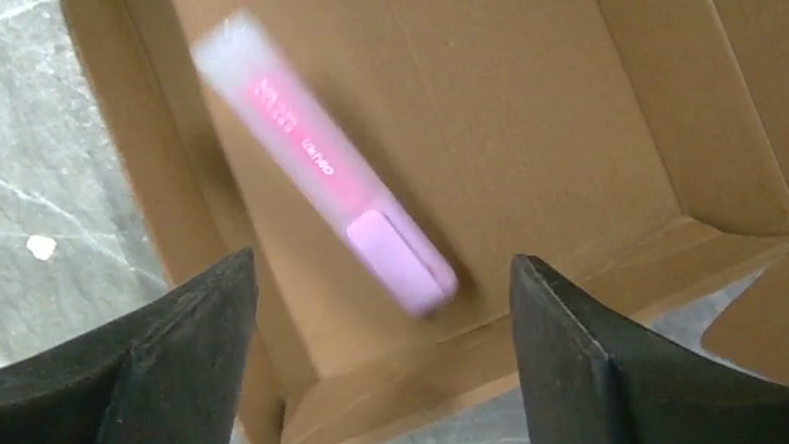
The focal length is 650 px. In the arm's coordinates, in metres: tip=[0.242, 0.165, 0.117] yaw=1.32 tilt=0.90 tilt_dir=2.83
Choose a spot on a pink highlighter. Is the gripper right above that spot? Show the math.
Pink highlighter: pixel (326, 162)
Going straight down, the gripper lands at: (375, 246)
Error right in the picture: about -0.017 m
Error up in the picture: about 0.031 m
Picture right, in the arm's axes = (cos(yaw), sin(yaw)) = (cos(1.32), sin(1.32)) = (0.248, 0.969)
Picture up, in the arm's axes = (-sin(yaw), cos(yaw)) = (-0.969, 0.248)
Move = error right * picture right + error up * picture up = -0.017 * (0.248, 0.969) + 0.031 * (-0.969, 0.248) = (-0.034, -0.009) m
New position = tip + move = (0.242, 0.165) + (-0.034, -0.009) = (0.208, 0.156) m
Length of the move = sqrt((-0.034)^2 + (-0.009)^2) = 0.035 m
Lined up (within 0.02 m)? 0.035 >= 0.02, so no
